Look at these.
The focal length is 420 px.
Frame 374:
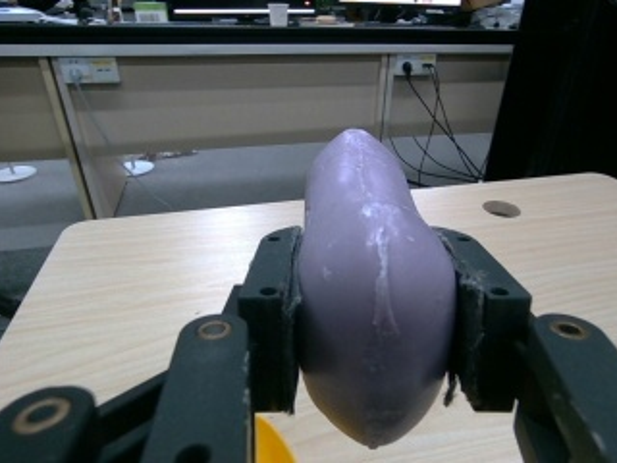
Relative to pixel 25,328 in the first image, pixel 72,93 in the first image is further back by 1177 mm.
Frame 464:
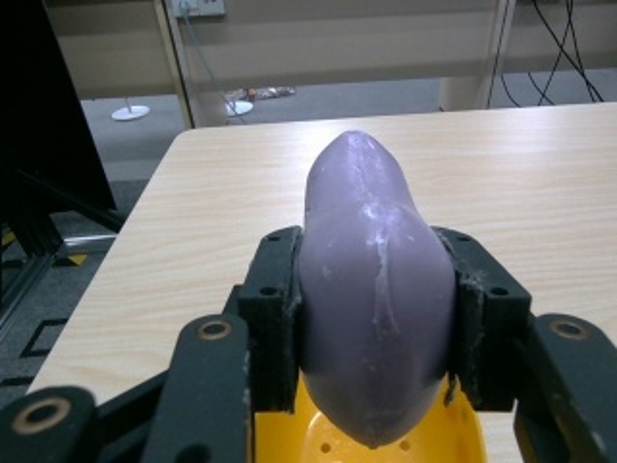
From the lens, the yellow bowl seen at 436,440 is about 155 mm away.
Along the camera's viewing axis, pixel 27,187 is 1271 mm out.
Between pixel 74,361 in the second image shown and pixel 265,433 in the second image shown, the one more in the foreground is pixel 265,433 in the second image shown.
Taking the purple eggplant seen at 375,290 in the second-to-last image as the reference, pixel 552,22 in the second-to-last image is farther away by 1245 mm.
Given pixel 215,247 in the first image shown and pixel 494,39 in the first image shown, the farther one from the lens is pixel 494,39 in the first image shown.
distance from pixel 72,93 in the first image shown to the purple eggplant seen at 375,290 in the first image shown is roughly 1768 mm
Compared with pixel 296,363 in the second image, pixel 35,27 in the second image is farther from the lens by 1054 mm.
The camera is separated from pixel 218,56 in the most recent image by 1608 mm.
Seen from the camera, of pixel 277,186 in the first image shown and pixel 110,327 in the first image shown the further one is pixel 277,186 in the first image shown.
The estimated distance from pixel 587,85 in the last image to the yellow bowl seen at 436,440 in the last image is 1843 mm.
